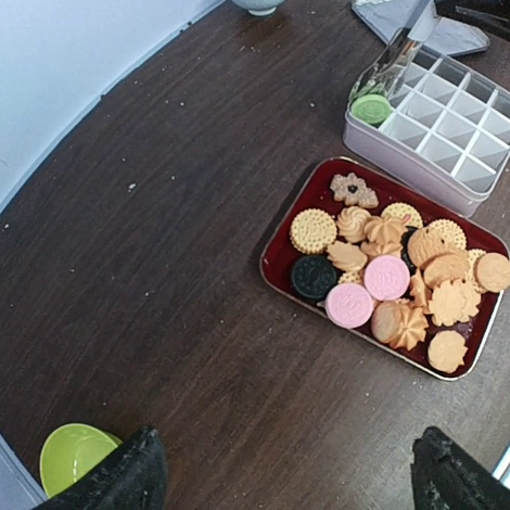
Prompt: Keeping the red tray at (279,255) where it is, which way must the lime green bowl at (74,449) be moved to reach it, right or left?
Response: right

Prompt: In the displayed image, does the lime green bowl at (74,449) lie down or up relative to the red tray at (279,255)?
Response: down

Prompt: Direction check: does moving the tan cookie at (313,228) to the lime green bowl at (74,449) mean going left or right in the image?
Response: left

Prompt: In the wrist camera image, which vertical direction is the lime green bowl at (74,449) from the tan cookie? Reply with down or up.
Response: down

